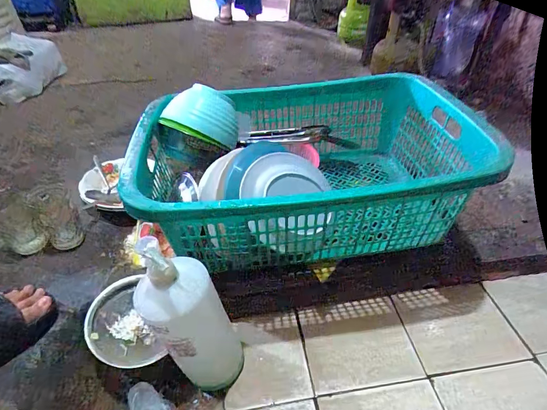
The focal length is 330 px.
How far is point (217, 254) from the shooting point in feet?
1.846

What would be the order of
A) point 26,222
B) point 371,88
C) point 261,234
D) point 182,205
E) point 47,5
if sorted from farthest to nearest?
point 47,5
point 371,88
point 26,222
point 261,234
point 182,205

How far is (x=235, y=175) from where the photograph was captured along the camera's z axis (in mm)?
588

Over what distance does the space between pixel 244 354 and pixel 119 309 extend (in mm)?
247

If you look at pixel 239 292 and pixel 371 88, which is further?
pixel 371 88

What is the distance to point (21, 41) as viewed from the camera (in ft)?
4.319

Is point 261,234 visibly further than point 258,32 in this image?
No

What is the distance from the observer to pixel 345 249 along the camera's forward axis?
0.586 m

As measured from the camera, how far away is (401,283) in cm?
68.7

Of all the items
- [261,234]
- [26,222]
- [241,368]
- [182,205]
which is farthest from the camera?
[26,222]

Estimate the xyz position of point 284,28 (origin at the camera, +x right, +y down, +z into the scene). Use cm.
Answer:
(6.1, -102.9, 190.4)

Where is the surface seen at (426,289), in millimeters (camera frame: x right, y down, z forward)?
(319, 176, 686)

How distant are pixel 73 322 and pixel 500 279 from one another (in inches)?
33.21

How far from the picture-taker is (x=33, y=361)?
541 millimetres

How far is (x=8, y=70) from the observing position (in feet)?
3.769

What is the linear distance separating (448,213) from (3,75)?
1449 mm

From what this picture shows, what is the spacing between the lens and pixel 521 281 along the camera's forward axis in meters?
0.696

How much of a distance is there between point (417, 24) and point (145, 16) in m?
1.222

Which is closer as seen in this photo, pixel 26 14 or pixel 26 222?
pixel 26 222

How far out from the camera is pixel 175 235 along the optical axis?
1.690 feet

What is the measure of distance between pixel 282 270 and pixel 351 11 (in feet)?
4.835

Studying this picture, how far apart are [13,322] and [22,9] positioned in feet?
6.779

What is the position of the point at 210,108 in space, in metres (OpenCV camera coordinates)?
(-0.119, -0.182, 0.619)
